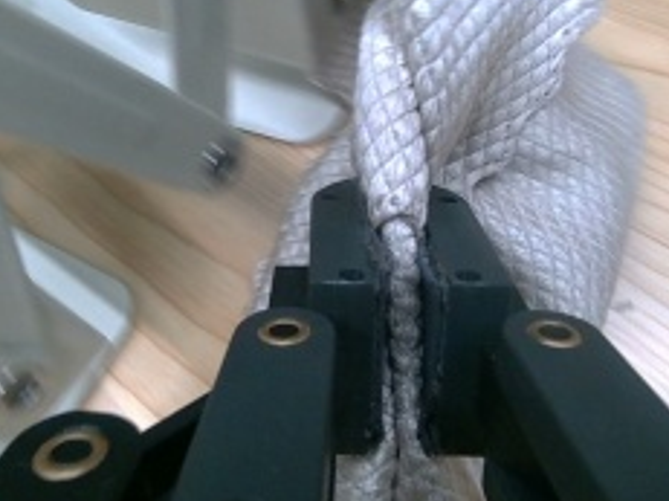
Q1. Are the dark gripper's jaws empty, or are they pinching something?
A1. pinching something

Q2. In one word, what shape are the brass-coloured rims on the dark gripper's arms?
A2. round

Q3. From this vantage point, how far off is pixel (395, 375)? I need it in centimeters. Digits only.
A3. 8.9

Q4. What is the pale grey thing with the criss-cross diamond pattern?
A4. a piece of quilted fabric

